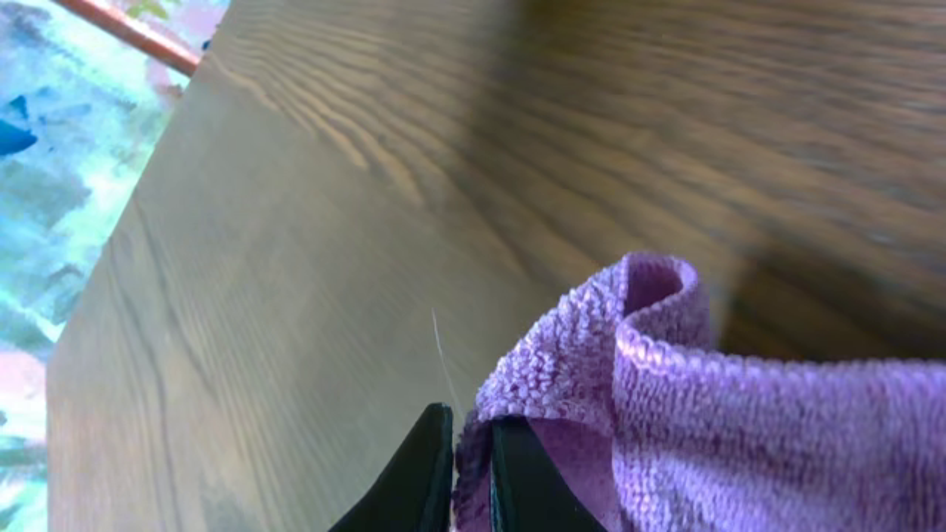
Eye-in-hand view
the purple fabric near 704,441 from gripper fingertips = 0.045 meters.
